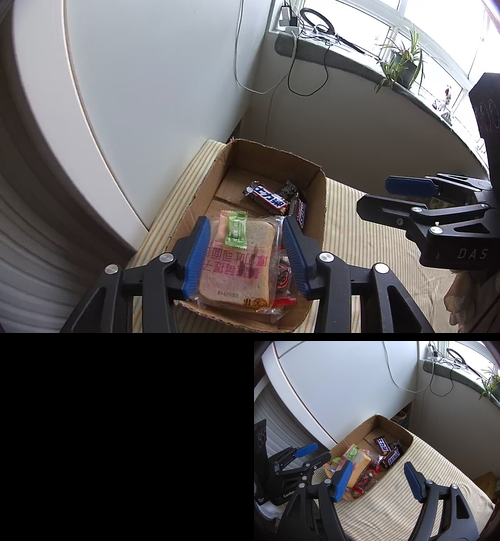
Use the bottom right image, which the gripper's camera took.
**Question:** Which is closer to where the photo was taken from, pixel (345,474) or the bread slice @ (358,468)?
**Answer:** pixel (345,474)

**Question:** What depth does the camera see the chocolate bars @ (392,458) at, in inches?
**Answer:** 11

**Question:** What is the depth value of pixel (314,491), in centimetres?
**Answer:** 6

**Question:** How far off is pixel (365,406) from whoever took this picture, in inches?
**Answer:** 15

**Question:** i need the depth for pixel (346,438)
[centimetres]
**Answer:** 31

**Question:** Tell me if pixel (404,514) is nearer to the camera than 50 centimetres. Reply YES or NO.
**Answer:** YES

